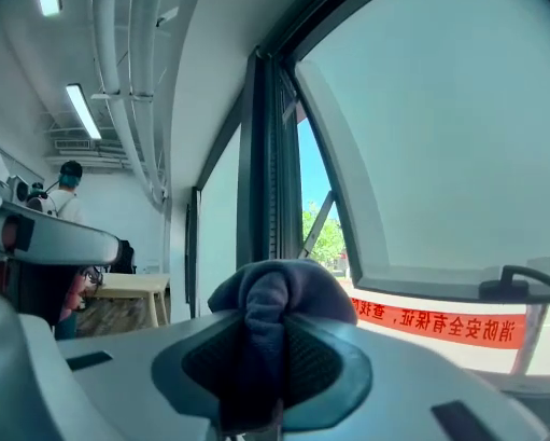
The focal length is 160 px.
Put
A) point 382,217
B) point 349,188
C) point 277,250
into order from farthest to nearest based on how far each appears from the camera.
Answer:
point 349,188 → point 382,217 → point 277,250

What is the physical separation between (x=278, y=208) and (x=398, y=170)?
30.2cm

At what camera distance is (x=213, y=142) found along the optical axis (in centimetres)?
102.2

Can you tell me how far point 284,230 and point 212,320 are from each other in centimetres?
25.0

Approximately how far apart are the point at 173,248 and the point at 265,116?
2579mm

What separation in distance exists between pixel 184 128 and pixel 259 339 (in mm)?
1117

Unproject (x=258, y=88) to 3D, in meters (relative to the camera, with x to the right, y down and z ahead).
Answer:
(-0.042, -0.369, 0.387)

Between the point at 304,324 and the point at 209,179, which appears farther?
the point at 209,179

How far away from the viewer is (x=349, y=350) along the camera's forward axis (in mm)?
53

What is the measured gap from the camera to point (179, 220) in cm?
238.9

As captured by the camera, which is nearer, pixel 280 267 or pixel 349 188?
pixel 280 267

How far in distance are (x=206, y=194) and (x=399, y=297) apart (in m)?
1.618

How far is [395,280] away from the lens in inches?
14.71

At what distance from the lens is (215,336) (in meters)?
0.066

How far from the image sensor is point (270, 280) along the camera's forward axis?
9.7cm

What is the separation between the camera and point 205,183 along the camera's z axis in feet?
5.102

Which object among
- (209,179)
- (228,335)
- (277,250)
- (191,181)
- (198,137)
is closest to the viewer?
(228,335)

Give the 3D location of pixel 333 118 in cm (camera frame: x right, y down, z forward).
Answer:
(16.8, -29.5, 41.6)

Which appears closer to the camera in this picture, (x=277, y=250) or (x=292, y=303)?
(x=292, y=303)

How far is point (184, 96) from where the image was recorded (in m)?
0.611

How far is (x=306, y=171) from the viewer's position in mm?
448

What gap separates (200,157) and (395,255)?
1361 mm

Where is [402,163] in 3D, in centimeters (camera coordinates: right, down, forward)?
(29.5, -13.5, 31.7)
